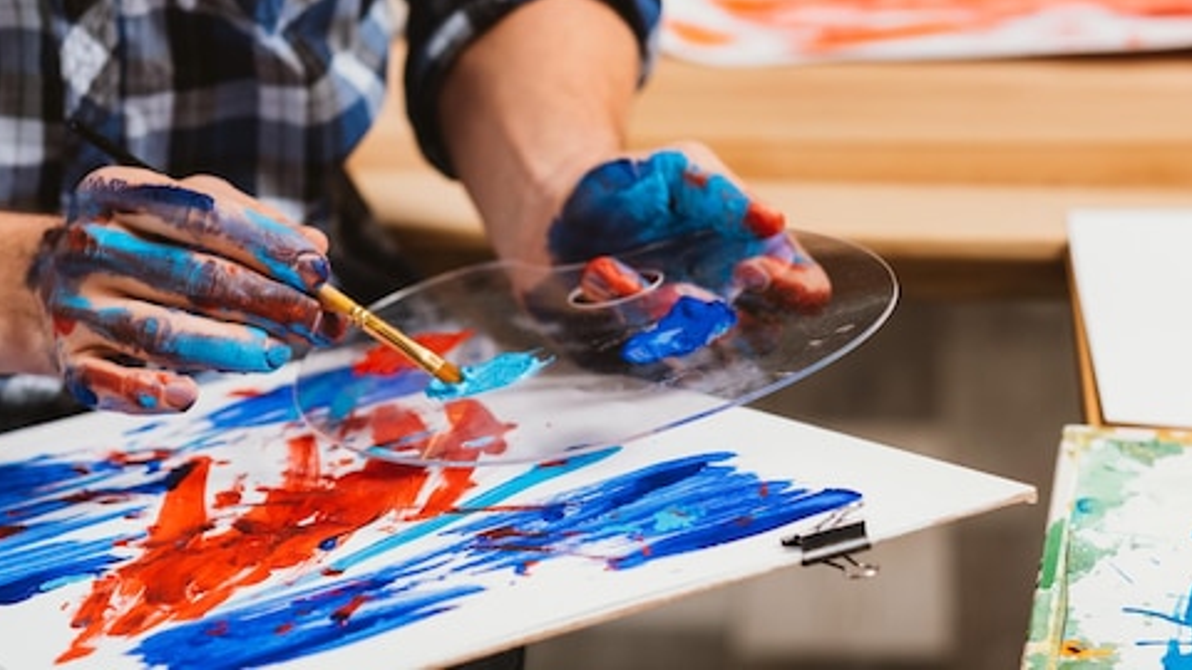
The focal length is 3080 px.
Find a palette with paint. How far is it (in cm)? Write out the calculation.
Pixel: (579, 358)
Endpoints: (296, 403), (892, 303)
Apparent span = √((892 − 296)² + (403 − 303)²) = 604 px
Actual span ≈ 28.5 cm
Distance from the camera = focal length × actual span / apparent span = 3080 × 28.5 / 604 = 145.3 cm
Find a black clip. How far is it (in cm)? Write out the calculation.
Pixel: (835, 544)
Endpoints: (785, 537), (875, 564)
Apparent span = √((875 − 785)² + (564 − 537)²) = 94 px
Actual span ≈ 3.8 cm
Distance from the camera = focal length × actual span / apparent span = 3080 × 3.8 / 94 = 124.5 cm
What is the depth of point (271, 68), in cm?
167.3
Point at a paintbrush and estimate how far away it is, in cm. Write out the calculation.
Pixel: (321, 294)
Endpoints: (68, 120), (460, 378)
Apparent span = √((460 − 68)² + (378 − 120)²) = 469 px
Actual span ≈ 21.4 cm
Distance from the camera = focal length × actual span / apparent span = 3080 × 21.4 / 469 = 140.5 cm
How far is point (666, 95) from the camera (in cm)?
202.0
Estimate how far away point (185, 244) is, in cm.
138.8
